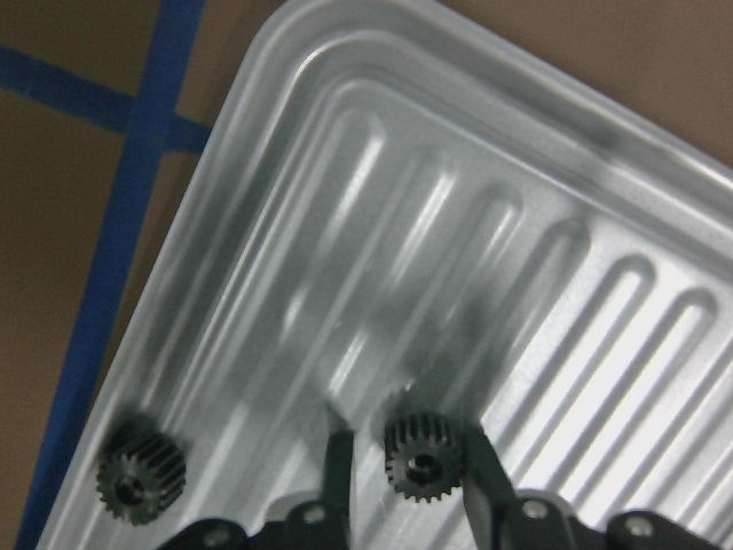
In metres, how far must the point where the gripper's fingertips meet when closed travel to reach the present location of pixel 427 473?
0.02

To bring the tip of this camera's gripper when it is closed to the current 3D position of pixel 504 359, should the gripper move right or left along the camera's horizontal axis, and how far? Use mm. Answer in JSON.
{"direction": "right", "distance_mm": 25}

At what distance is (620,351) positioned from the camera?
145 mm

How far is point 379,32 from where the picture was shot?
126 mm

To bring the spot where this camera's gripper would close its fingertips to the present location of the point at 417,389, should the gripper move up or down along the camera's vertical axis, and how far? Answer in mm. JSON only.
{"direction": "up", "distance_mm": 26}

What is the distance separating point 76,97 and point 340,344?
0.303 feet

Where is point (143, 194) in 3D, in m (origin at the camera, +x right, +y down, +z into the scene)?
(-0.059, -0.021, 0.139)

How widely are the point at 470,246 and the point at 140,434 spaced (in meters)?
0.11

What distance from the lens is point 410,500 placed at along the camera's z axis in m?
0.16

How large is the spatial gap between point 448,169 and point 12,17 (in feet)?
0.37

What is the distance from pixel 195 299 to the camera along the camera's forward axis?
142 millimetres

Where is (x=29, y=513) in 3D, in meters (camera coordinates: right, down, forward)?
(-0.104, 0.073, 0.162)

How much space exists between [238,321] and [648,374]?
11.3 centimetres

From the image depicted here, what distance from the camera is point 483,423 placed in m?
0.15

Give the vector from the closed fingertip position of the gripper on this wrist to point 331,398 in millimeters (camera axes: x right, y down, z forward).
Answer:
(-22, -23, -10)

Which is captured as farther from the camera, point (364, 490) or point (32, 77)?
point (364, 490)

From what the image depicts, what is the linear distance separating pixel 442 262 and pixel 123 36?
9.7cm

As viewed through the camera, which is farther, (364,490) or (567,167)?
(364,490)

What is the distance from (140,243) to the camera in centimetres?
14.2

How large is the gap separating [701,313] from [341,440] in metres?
0.10

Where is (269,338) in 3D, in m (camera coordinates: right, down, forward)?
(-0.027, 0.017, 0.146)

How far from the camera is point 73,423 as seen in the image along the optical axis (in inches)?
6.08

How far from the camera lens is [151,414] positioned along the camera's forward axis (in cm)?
15.0

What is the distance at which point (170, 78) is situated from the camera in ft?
0.43

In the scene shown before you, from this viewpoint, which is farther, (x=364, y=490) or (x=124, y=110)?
(x=364, y=490)
